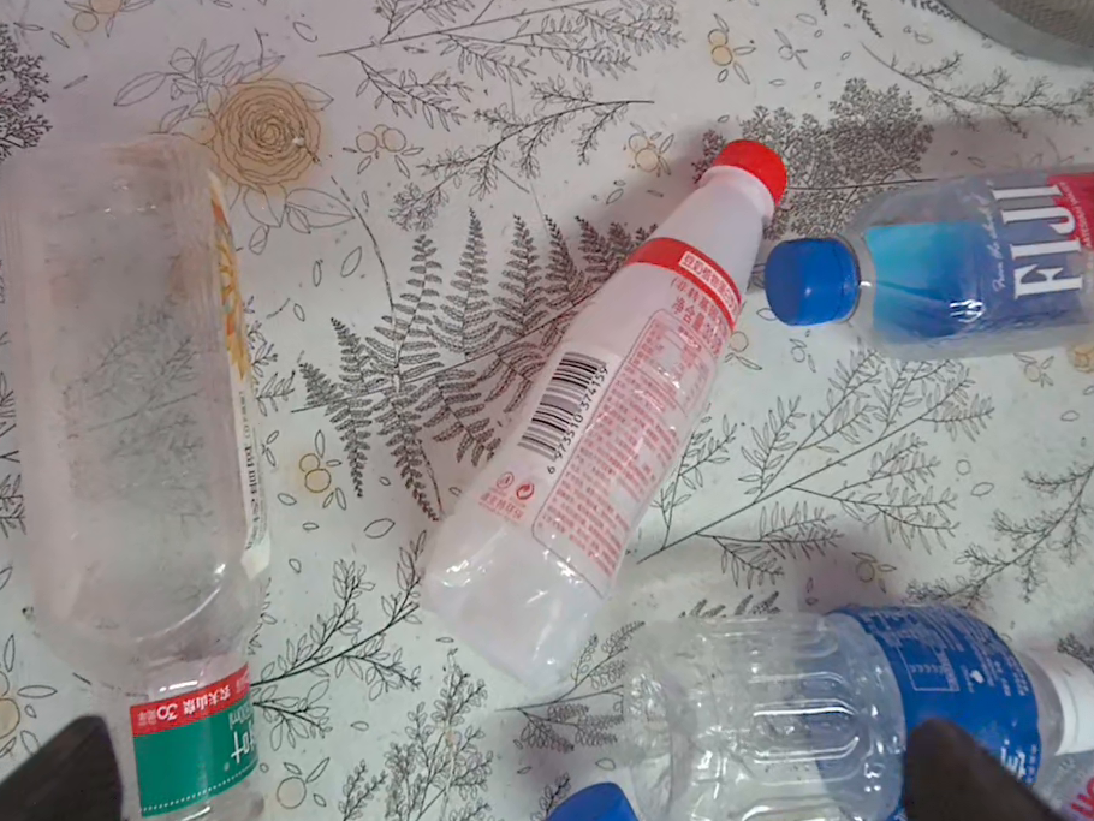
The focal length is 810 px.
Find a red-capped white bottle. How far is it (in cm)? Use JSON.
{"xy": [531, 543], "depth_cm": 23.3}
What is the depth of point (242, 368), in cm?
26.9
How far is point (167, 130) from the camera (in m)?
0.303
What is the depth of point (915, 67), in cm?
36.8
